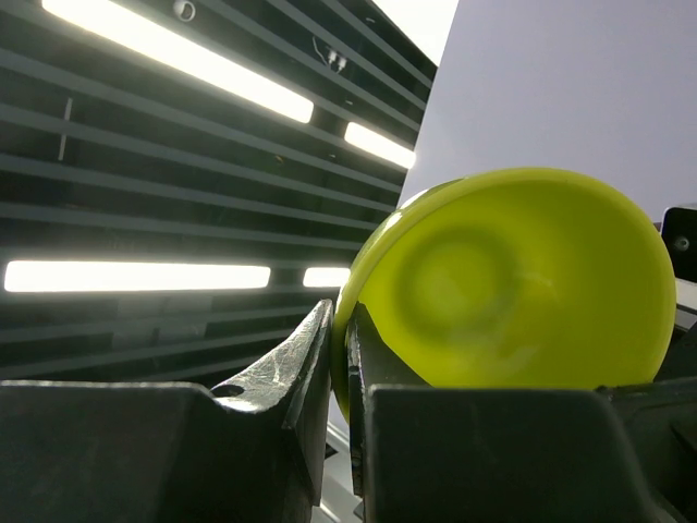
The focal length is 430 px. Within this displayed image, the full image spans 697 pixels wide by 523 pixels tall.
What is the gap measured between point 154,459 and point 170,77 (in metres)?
2.081

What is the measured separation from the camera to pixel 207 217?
88.35 inches

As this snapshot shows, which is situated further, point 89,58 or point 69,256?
point 69,256

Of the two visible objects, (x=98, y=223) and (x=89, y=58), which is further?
(x=98, y=223)

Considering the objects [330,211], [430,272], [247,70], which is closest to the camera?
[430,272]

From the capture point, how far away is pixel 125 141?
1.791 meters

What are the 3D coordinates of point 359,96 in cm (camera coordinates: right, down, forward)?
(1.6, -99.8, 261.8)

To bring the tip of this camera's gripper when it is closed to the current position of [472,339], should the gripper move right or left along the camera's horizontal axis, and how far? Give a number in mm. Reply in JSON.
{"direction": "right", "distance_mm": 56}

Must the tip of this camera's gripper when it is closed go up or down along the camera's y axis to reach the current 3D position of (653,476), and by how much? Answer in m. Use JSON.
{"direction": "down", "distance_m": 0.055}

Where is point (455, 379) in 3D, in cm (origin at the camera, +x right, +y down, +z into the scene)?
(4.2, 5.1, 18.2)

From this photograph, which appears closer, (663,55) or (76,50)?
(663,55)

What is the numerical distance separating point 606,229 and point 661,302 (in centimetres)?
3.1

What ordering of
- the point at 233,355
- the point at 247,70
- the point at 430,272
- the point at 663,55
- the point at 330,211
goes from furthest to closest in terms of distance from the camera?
1. the point at 330,211
2. the point at 233,355
3. the point at 247,70
4. the point at 663,55
5. the point at 430,272

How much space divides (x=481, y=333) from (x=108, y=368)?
226.0cm

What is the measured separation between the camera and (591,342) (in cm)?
16.4

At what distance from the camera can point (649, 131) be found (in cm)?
66.3

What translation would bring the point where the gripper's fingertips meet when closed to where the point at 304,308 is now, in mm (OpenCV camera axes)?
(-358, 321, 2790)

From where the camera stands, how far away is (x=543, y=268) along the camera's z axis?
176 mm

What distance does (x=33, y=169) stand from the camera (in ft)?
5.245

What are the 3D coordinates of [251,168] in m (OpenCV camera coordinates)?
(-0.572, -0.489, 2.300)

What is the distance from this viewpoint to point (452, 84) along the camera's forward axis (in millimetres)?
865

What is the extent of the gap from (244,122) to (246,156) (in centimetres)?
17.2

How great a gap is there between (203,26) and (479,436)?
2188 millimetres

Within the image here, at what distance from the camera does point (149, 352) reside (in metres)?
2.156

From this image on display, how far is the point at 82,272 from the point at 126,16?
997mm

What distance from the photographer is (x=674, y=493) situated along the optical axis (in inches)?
5.69

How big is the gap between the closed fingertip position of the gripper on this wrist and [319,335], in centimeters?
4.0
